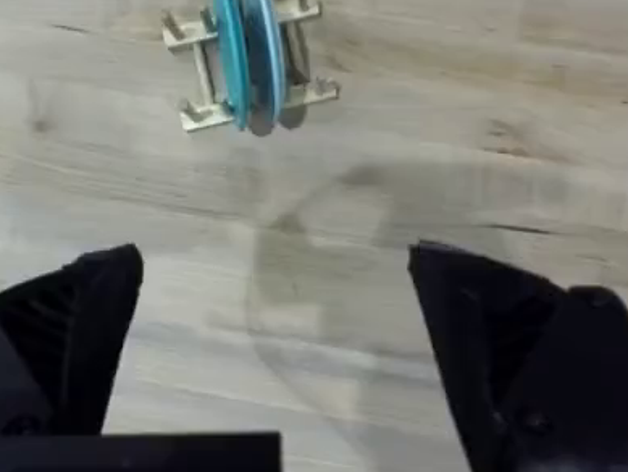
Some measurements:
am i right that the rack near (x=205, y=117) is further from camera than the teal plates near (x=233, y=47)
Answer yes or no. yes
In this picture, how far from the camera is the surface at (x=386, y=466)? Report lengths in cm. 50 cm
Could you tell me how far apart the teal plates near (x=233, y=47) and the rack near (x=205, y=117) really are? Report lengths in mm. 113 mm
